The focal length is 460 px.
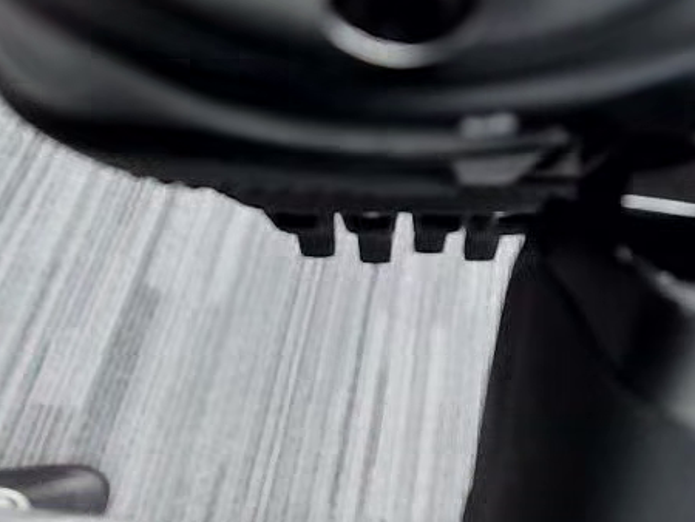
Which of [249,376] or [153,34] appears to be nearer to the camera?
[153,34]

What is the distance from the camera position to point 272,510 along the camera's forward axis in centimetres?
57.0

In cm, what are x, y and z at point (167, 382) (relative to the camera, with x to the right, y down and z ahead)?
(-20.5, 14.3, 56.6)

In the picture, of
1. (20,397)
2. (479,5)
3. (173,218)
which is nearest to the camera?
(479,5)

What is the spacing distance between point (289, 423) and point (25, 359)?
291 mm

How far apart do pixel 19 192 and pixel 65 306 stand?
5.40 inches

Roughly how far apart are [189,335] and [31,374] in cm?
15.3

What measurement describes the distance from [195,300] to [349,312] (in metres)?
0.198

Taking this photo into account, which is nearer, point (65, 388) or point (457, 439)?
point (65, 388)

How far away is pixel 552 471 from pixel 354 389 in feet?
1.964

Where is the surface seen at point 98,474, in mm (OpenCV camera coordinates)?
(-259, 226, 523)

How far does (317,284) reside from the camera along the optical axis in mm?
640

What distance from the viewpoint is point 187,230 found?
0.606 m

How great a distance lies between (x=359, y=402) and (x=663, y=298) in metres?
0.618

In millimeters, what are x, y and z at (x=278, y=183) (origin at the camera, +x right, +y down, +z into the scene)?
(-8, -10, 60)

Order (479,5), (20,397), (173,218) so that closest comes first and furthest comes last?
(479,5) → (20,397) → (173,218)

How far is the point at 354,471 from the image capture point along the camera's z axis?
0.605 metres

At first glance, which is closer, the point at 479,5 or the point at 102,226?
the point at 479,5

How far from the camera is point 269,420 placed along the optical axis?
0.588 m

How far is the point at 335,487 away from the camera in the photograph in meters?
0.596

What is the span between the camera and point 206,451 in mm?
563

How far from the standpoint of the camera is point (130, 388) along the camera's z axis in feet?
1.818

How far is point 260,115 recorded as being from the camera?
50 millimetres
